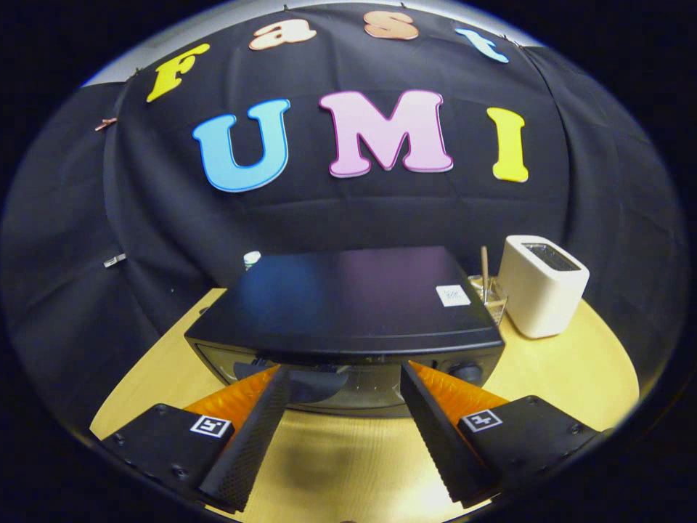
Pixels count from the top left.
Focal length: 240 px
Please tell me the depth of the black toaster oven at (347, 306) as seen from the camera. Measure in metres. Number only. 0.237
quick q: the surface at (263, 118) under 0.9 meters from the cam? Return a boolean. True
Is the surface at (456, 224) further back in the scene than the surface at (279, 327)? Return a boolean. True
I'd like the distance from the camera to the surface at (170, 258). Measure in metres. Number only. 0.677
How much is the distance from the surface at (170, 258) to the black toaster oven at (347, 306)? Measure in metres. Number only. 0.772
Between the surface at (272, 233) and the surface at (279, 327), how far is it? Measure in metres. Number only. 0.612
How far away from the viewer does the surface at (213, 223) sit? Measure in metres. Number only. 0.737
